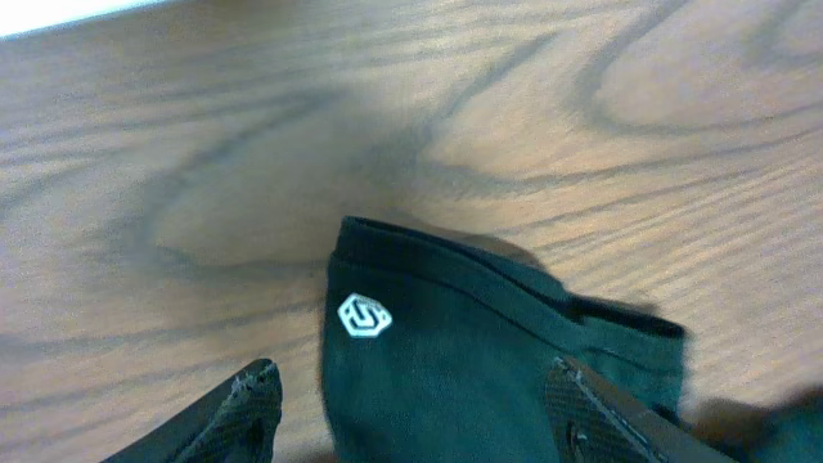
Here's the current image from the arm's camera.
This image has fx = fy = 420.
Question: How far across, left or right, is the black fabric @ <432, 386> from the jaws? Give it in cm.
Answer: 0.8 cm to the right

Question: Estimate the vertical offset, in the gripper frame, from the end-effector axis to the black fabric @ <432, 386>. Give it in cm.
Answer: 5.1 cm down

